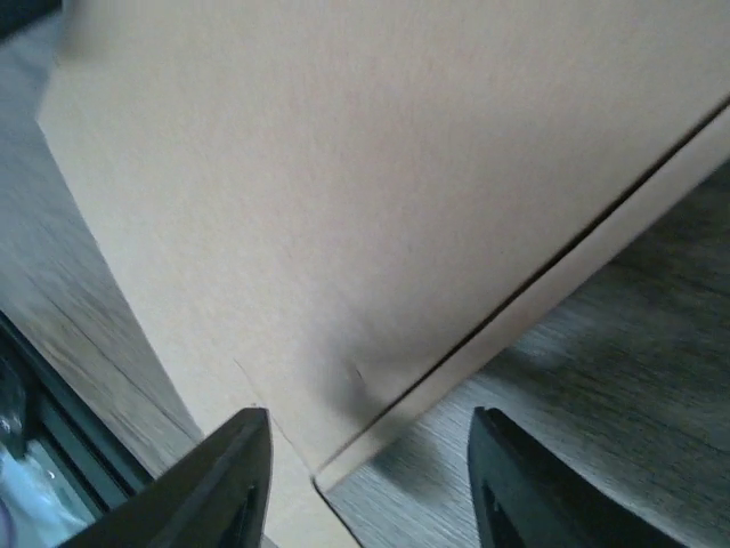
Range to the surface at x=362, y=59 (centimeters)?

~9.5 cm

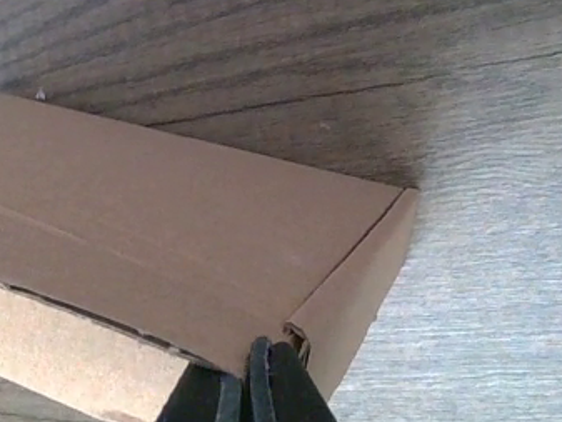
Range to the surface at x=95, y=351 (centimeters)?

~10.0 cm

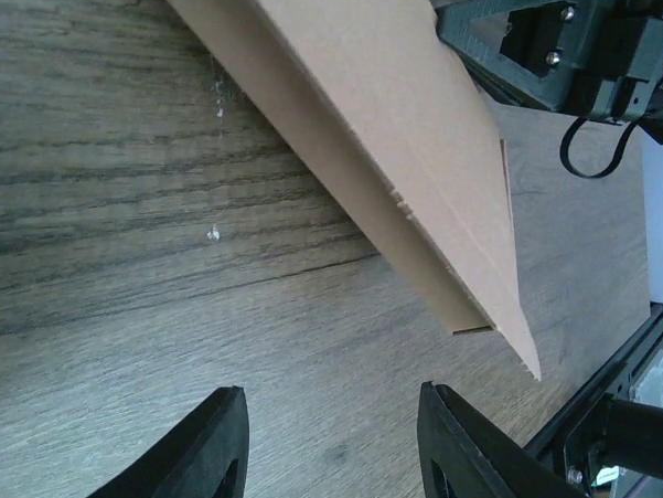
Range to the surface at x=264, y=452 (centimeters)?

~17.8 cm

